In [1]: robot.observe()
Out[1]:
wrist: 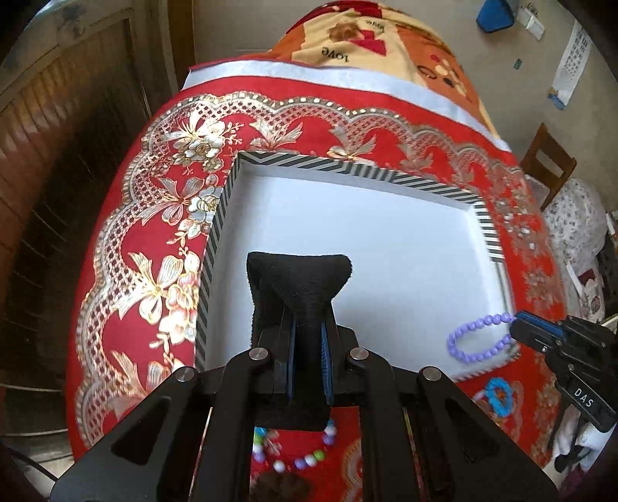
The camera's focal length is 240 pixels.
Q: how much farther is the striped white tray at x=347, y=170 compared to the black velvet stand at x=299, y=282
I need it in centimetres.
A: 13.8 centimetres
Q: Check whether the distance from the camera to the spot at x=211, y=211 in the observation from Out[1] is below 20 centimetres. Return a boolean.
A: False
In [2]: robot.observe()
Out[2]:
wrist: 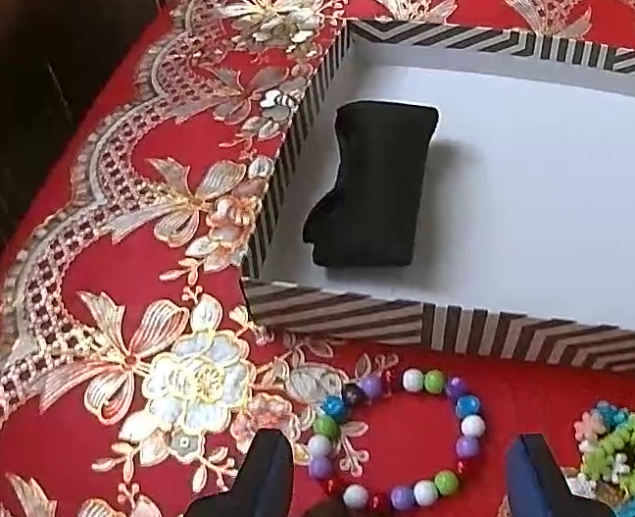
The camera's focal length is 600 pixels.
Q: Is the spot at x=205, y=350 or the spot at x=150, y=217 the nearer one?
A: The spot at x=205, y=350
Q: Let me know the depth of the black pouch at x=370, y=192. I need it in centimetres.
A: 28.2 centimetres
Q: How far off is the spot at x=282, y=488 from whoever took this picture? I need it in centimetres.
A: 10.1 centimetres
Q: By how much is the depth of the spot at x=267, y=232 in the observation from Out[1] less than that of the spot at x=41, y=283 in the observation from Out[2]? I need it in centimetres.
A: 8.5 centimetres
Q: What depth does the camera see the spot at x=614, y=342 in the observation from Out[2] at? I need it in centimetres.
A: 22.1 centimetres
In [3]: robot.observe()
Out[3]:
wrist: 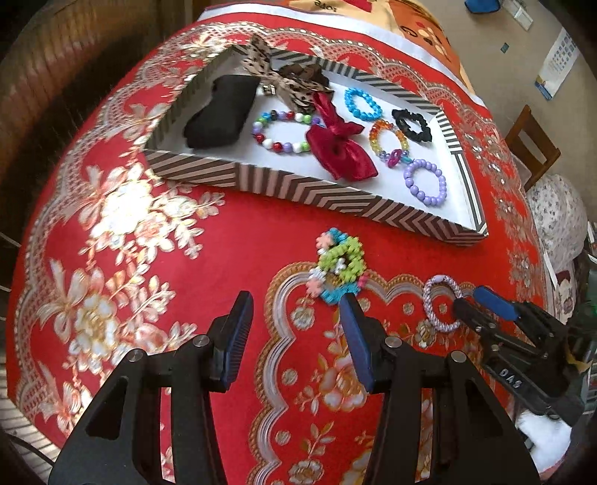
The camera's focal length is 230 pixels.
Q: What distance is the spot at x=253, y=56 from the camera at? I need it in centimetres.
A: 20.8 centimetres
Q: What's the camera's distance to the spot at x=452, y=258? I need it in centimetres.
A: 20.4 centimetres
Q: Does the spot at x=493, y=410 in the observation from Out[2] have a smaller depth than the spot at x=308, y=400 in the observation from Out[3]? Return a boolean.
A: False
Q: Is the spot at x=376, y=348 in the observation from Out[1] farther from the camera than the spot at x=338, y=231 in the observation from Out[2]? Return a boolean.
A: False
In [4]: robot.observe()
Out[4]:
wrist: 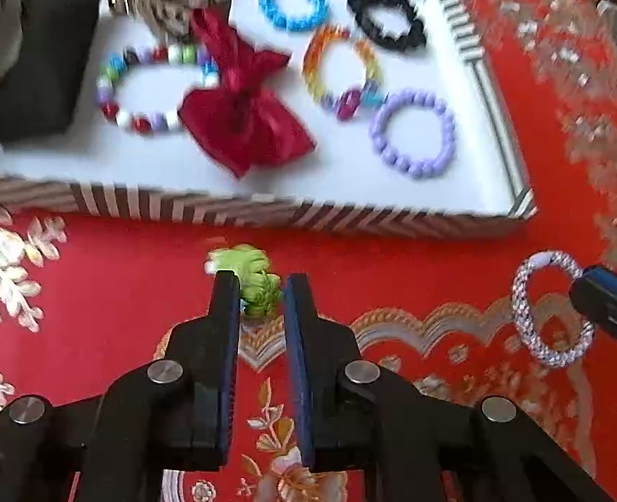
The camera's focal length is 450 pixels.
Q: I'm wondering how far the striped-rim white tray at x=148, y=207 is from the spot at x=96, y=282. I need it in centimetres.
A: 4.5 centimetres
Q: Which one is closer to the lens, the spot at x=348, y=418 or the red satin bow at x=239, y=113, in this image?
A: The spot at x=348, y=418
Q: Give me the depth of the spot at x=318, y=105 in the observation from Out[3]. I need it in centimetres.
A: 19.6 centimetres
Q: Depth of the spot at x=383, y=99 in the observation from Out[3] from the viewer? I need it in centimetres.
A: 27.7 centimetres
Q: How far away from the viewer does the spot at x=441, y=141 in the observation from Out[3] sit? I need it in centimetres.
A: 26.2 centimetres
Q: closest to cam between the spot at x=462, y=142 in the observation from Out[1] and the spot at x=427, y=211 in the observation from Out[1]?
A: The spot at x=427, y=211 in the observation from Out[1]
